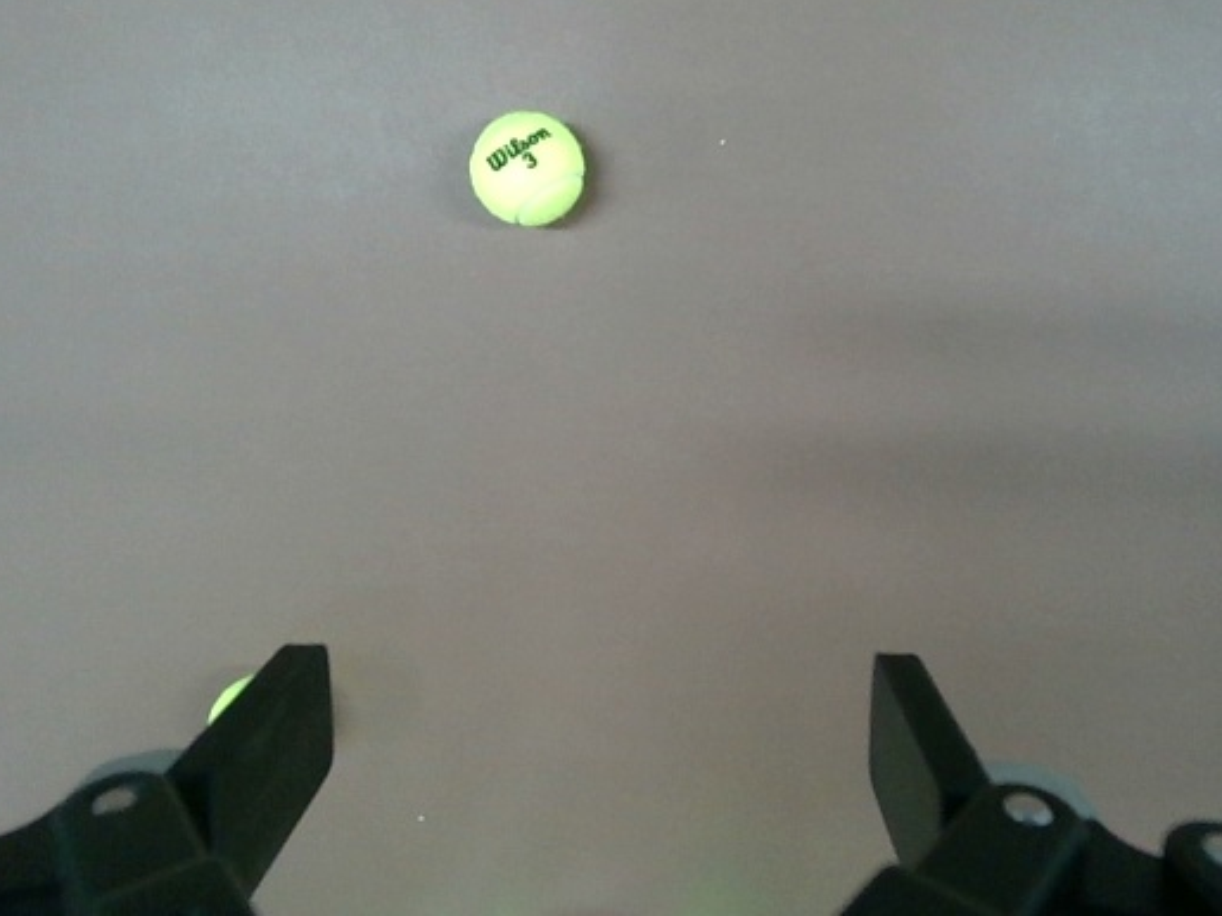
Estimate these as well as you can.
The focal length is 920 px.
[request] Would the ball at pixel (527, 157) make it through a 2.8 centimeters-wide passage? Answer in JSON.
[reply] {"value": false}
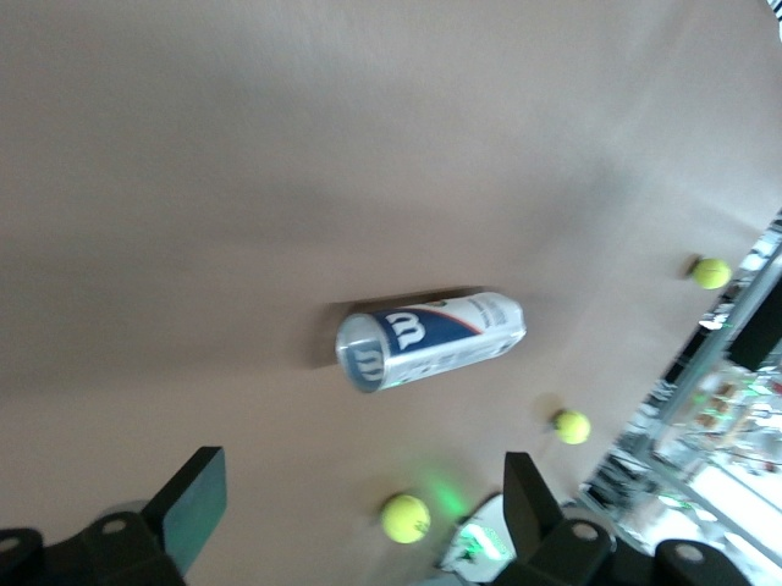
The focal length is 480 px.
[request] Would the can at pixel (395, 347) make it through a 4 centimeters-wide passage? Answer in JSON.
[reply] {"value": false}
